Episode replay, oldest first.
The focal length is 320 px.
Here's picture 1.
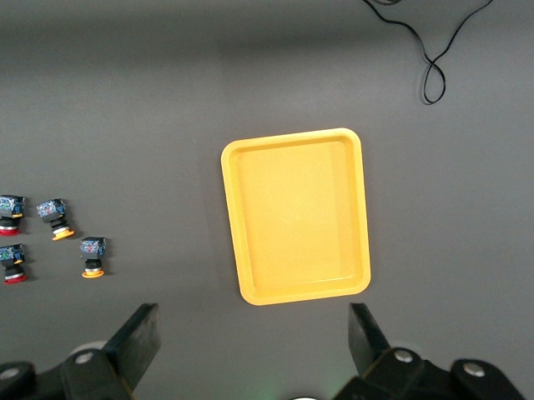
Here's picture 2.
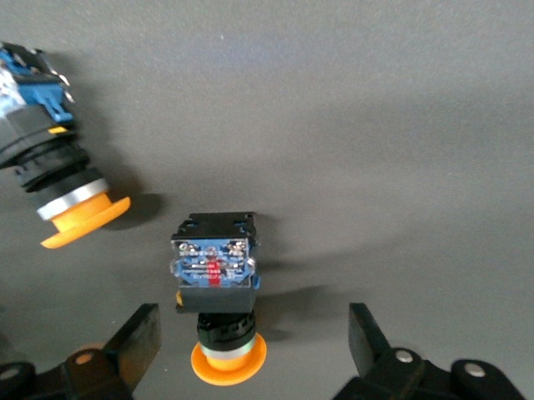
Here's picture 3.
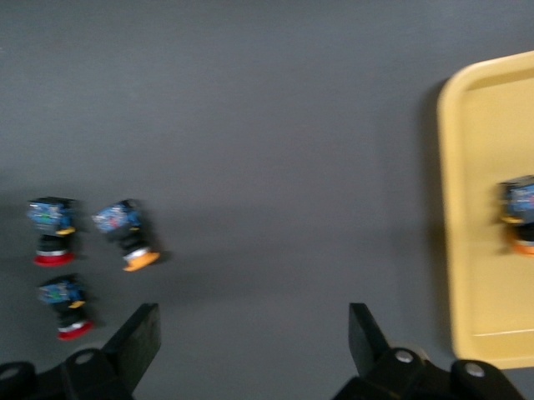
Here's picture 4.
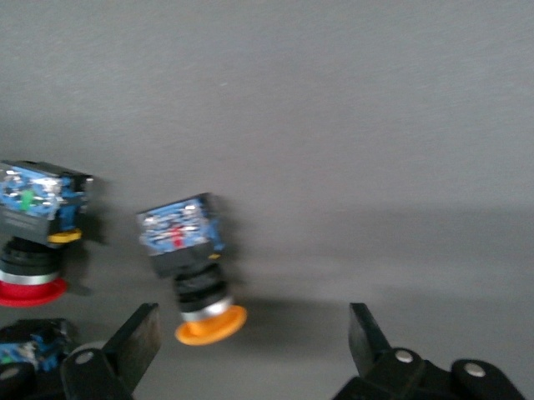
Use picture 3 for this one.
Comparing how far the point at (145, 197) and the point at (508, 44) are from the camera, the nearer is the point at (508, 44).
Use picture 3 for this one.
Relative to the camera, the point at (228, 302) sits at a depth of 408mm.
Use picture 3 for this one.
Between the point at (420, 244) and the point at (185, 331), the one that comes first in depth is the point at (420, 244).
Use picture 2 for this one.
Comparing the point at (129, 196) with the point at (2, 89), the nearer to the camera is the point at (2, 89).
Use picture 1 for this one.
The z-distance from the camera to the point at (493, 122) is 630mm.
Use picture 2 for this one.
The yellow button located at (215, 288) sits 144mm from the camera.
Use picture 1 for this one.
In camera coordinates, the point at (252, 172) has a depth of 643mm.
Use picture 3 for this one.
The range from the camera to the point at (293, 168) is 356mm.
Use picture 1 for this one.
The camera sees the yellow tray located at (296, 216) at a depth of 659mm.
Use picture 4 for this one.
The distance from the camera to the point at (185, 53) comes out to 182mm.
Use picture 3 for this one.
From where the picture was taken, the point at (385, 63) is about 319mm away.
